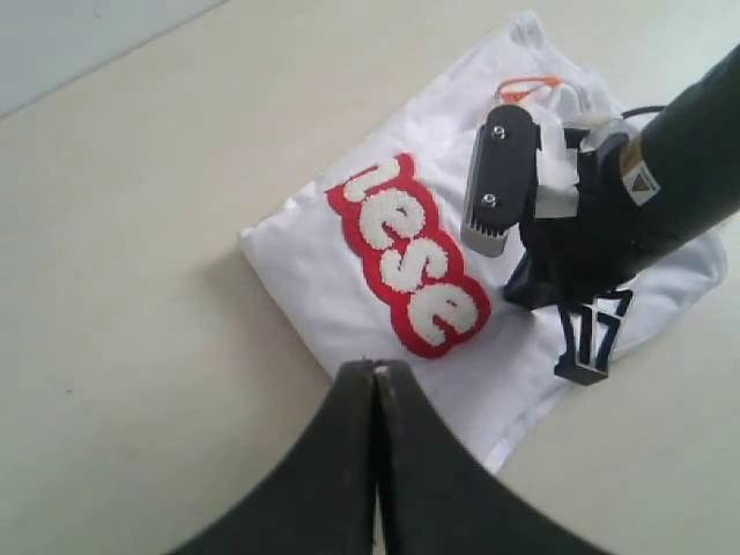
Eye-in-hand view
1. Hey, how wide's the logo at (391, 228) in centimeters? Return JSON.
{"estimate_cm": 6.8}
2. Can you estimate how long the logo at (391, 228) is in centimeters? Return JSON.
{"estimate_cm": 14.1}
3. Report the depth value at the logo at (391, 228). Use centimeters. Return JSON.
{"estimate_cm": 39.9}
